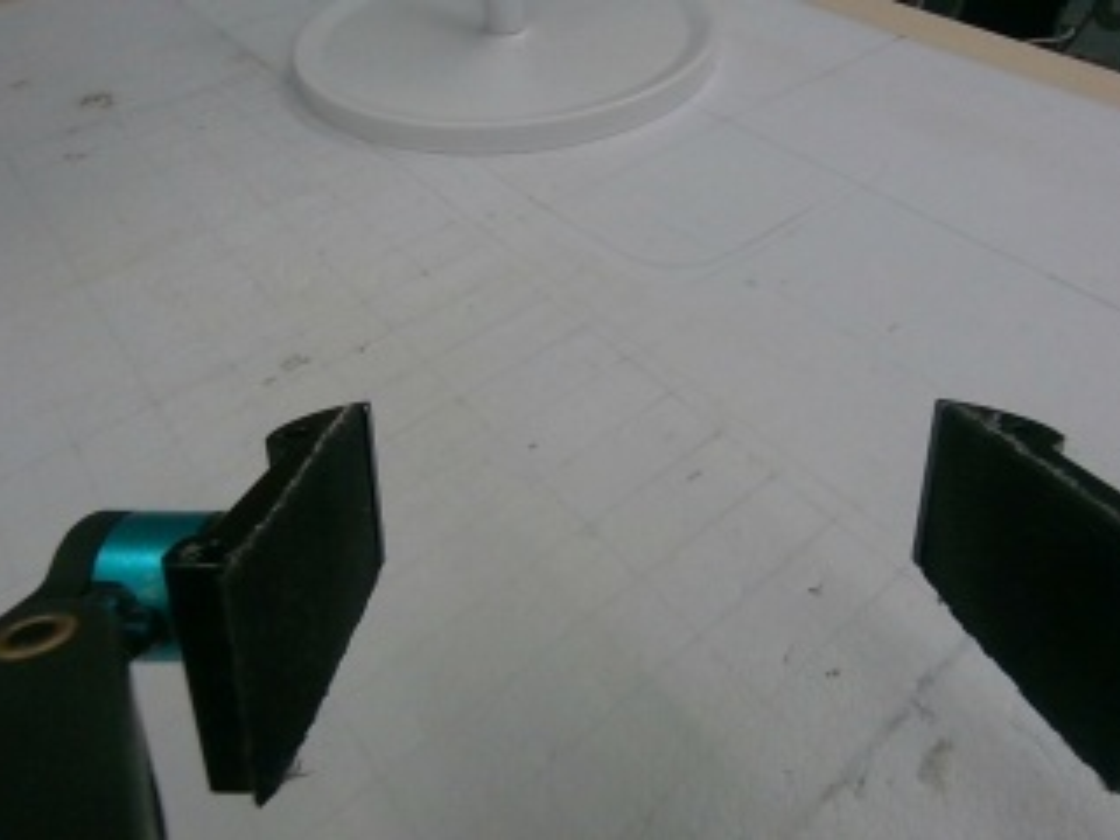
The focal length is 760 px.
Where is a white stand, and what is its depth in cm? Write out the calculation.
Position in the image: (432, 75)
Endpoints: (299, 77), (705, 77)
Size in the image = 705 − 299 = 406 px
Physical size ≈ 18.8 cm
Distance = focal length × physical size ÷ size in the image = 760 × 18.8 ÷ 406 = 35.2 cm
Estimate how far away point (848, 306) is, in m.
0.242
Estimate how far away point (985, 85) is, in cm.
34.1
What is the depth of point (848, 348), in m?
0.229
